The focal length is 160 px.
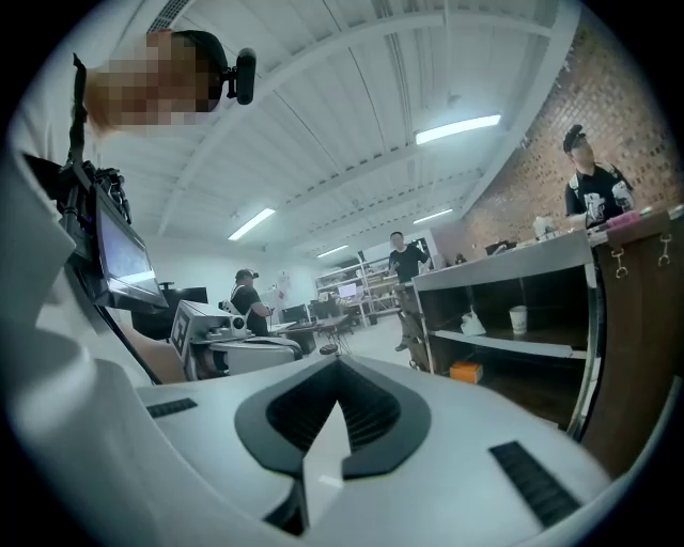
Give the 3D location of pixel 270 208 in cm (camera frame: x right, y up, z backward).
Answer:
(-100.9, 90.4, -210.9)

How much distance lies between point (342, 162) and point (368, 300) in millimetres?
3427

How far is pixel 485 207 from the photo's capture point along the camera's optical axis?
2769 millimetres

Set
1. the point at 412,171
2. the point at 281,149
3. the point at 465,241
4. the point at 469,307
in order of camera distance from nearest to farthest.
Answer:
1. the point at 469,307
2. the point at 281,149
3. the point at 412,171
4. the point at 465,241

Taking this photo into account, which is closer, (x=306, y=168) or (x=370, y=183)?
(x=306, y=168)

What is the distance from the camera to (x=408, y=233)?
14.219ft

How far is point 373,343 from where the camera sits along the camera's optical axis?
2.875 metres

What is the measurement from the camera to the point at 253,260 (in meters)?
3.683

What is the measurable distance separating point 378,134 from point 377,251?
3185 millimetres

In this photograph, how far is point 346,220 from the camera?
3.823 metres

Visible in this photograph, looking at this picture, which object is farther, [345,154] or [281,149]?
[345,154]

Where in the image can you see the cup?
(518,319)

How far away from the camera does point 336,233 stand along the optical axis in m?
4.370

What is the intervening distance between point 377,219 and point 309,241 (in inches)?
76.88

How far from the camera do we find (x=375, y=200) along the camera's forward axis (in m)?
3.322

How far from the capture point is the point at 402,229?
172.52 inches

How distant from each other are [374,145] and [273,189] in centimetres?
162.0

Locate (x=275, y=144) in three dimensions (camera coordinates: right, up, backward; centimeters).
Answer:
(-75.5, 144.8, -147.7)
